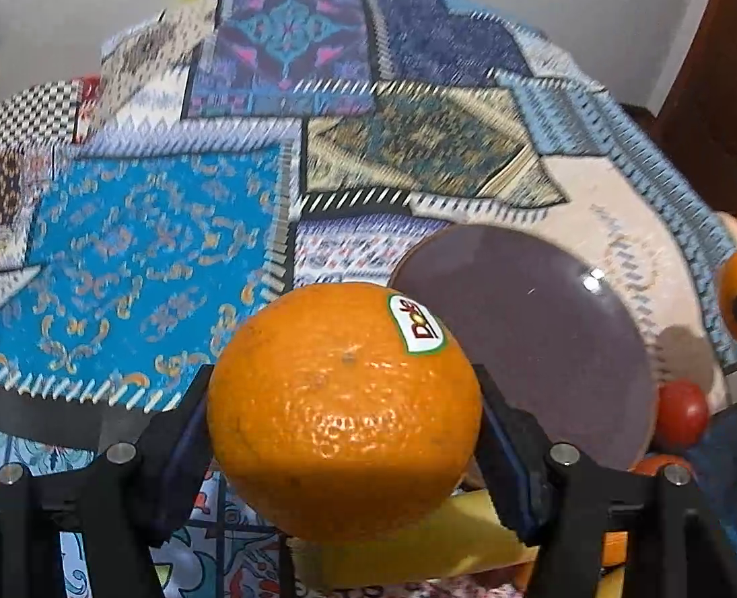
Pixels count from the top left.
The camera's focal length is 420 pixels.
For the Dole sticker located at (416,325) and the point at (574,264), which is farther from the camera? The point at (574,264).
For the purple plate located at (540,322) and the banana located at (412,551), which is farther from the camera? The purple plate.
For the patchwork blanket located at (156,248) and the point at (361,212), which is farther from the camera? The point at (361,212).
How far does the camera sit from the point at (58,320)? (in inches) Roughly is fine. About 8 in.
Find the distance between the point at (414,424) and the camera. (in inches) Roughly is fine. About 3 in.
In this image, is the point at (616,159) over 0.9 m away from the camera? No.
